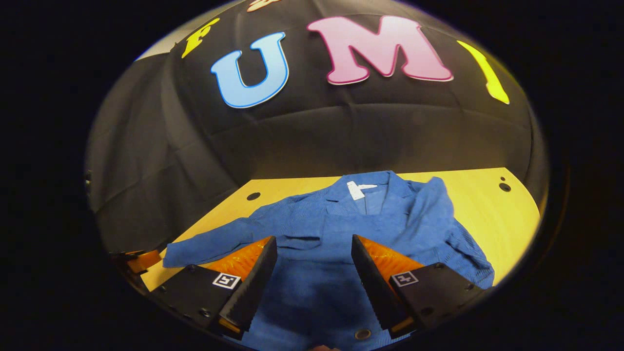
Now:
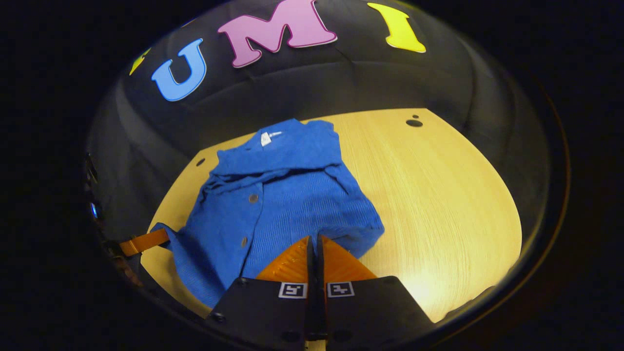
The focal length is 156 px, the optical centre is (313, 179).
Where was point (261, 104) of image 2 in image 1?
[354, 141]
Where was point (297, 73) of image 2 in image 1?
[407, 111]
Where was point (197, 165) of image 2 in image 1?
[248, 198]
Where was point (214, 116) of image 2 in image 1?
[285, 142]
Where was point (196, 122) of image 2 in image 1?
[258, 143]
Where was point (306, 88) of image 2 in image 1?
[413, 133]
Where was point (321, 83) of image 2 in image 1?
[430, 129]
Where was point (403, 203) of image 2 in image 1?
out of view
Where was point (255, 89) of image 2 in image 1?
[352, 120]
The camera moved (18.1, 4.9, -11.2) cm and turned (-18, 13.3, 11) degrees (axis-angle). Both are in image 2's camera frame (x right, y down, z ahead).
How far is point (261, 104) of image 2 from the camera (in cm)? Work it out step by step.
Match in image 1: (354, 141)
Lens distortion: too large to triangulate
Estimated depth ≈ 50.5 cm
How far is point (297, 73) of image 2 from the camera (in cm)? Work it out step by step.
Match in image 1: (407, 111)
Lens distortion: too large to triangulate
Estimated depth ≈ 39.8 cm
